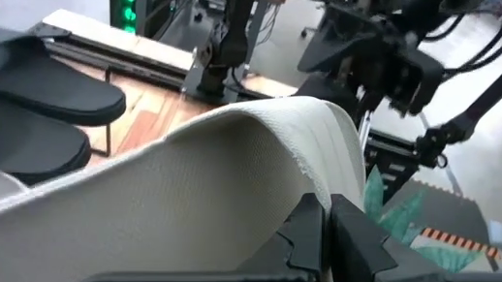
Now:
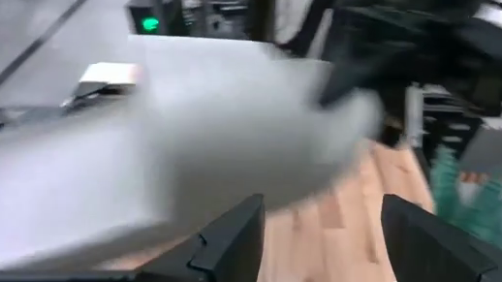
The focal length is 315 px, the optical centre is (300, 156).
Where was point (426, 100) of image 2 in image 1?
[372, 134]
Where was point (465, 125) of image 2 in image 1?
[400, 167]
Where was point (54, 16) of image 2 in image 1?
out of view
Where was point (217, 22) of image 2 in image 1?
[200, 16]
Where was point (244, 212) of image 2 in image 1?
on the gripper
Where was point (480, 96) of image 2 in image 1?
moved
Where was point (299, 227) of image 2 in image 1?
hidden
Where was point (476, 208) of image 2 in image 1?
[388, 224]
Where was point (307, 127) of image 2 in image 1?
moved
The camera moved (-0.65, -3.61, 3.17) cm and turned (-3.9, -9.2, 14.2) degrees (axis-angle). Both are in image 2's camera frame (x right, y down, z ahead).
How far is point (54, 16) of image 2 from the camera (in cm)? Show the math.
In image 1: out of view, so can't triangulate
Estimated depth ≈ 274.2 cm
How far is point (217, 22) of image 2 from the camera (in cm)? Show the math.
In image 1: (200, 16)
Lens distortion: small
Corrected for the turn = (200, 16) rotated by (3.9, 9.2, -14.2) degrees = (218, 19)
Shift in y = 19 - 22 = -3 px, too small to triangulate
Estimated depth ≈ 247.4 cm
